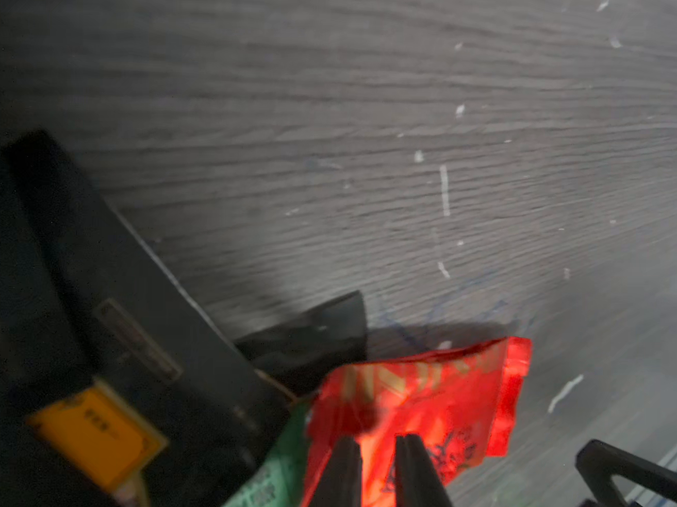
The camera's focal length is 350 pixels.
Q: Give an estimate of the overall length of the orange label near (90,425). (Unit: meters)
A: 0.019 meters.
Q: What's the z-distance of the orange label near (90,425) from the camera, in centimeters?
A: 6.3 centimeters.
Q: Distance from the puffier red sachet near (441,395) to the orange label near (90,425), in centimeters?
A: 9.2 centimeters.
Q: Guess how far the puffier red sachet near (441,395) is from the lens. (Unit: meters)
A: 0.115 meters.
